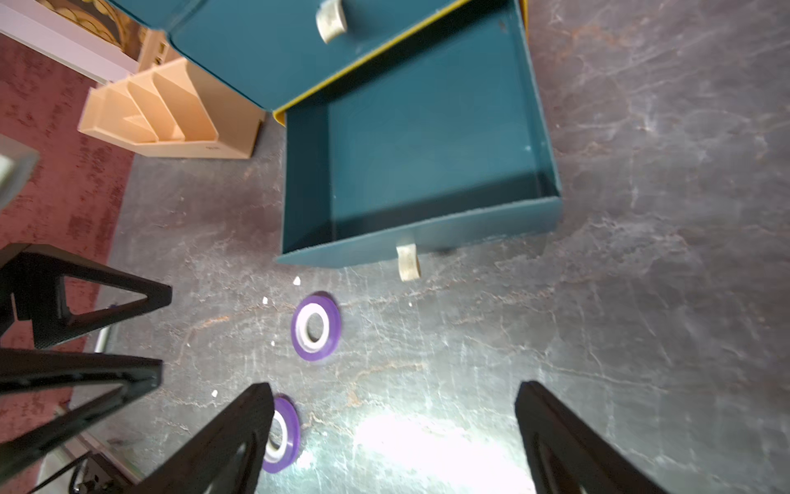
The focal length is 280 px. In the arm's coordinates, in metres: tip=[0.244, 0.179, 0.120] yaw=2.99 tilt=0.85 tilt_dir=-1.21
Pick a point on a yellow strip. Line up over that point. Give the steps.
Yellow strip: at (396, 40)
Going straight down, the gripper lands at: (471, 360)
Offset right in the picture ≈ -0.016 m
Offset up in the picture ≈ 0.184 m
Picture right, in the arm's axes = (cos(yaw), sin(yaw)) = (cos(2.99), sin(2.99)) = (-0.989, 0.151)
Picture up, in the arm's axes = (-sin(yaw), cos(yaw)) = (-0.151, -0.989)
Move = offset right · picture right + offset up · picture up = -0.016 · (-0.989, 0.151) + 0.184 · (-0.151, -0.989) = (-0.012, -0.184) m
Target = tip + move = (0.244, 0.179) + (-0.012, -0.184) = (0.232, -0.005) m
Length of the move = √((-0.012)² + (-0.184)²) = 0.184 m
Lined up already (within 0.02 m)? 0.184 ≥ 0.02, so no
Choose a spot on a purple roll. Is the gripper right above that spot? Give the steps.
Purple roll: at (314, 350)
Going straight down, the gripper lands at: (471, 360)
Offset right in the picture ≈ -0.136 m
Offset up in the picture ≈ -0.002 m
Picture right, in the arm's axes = (cos(yaw), sin(yaw)) = (cos(2.99), sin(2.99)) = (-0.989, 0.151)
Picture up, in the arm's axes = (-sin(yaw), cos(yaw)) = (-0.151, -0.989)
Move = offset right · picture right + offset up · picture up = -0.136 · (-0.989, 0.151) + (-0.002) · (-0.151, -0.989) = (0.135, -0.019) m
Target = tip + move = (0.244, 0.179) + (0.135, -0.019) = (0.379, 0.160) m
Length of the move = √(0.135² + (-0.019)²) = 0.136 m
Lined up (within 0.02 m)? 0.136 ≥ 0.02, so no
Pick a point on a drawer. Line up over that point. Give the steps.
Drawer: at (421, 158)
Going straight down, the gripper lands at: (471, 360)
Offset right in the picture ≈ -0.031 m
Offset up in the picture ≈ 0.147 m
Picture right, in the arm's axes = (cos(yaw), sin(yaw)) = (cos(2.99), sin(2.99)) = (-0.989, 0.151)
Picture up, in the arm's axes = (-sin(yaw), cos(yaw)) = (-0.151, -0.989)
Move = offset right · picture right + offset up · picture up = -0.031 · (-0.989, 0.151) + 0.147 · (-0.151, -0.989) = (0.008, -0.150) m
Target = tip + move = (0.244, 0.179) + (0.008, -0.150) = (0.252, 0.029) m
Length of the move = √(0.008² + (-0.150)²) = 0.150 m
Lined up already (within 0.02 m)? 0.150 ≥ 0.02, so no
